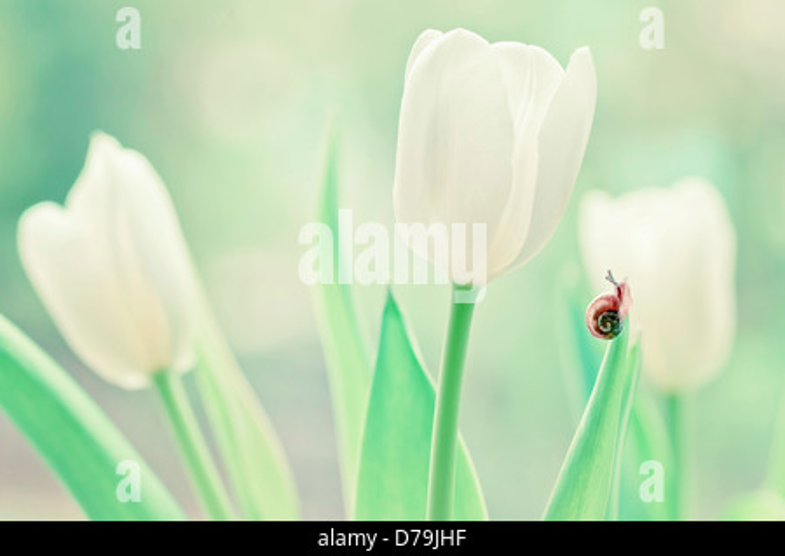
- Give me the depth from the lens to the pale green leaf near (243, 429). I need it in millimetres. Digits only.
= 413
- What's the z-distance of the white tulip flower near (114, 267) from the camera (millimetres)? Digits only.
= 363
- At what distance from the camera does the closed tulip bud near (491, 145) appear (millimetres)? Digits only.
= 319
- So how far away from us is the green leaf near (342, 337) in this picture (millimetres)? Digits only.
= 393
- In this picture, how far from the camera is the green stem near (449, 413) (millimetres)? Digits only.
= 329
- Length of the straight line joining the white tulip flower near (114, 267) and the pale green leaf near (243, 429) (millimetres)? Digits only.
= 72
